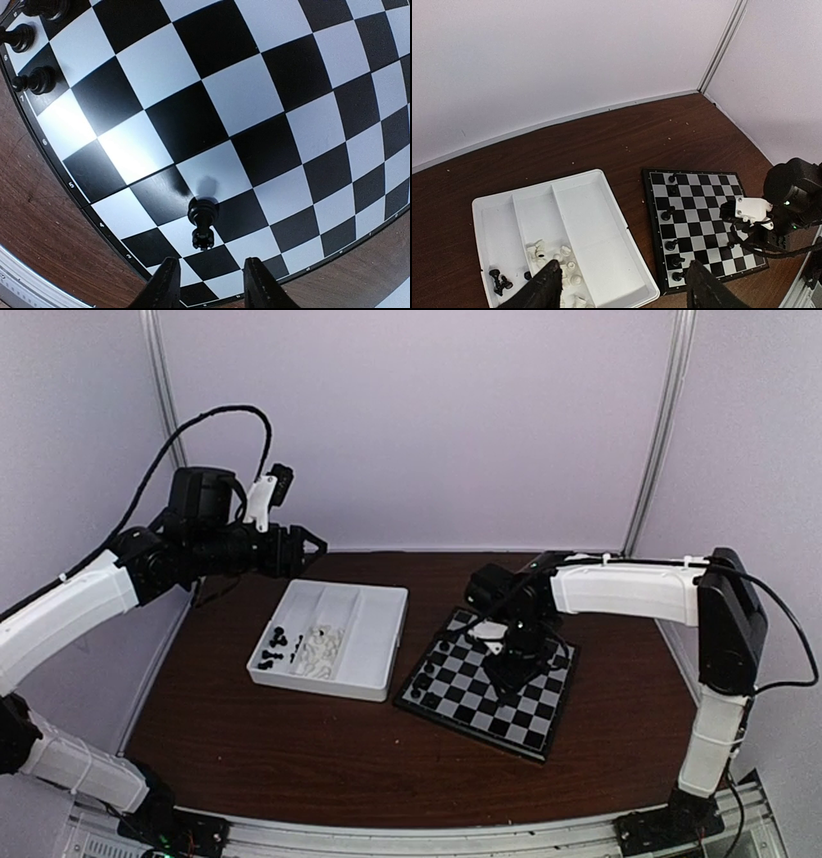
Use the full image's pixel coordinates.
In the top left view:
**Depth of the board seen at (243, 96) from the viewer?**
10.2 centimetres

**Is the point at (165, 264) or the point at (223, 299) the nearer one?**
the point at (165, 264)

**Please determine how far apart the board seen at (243, 96) and the point at (223, 299) are.**
16.4 centimetres

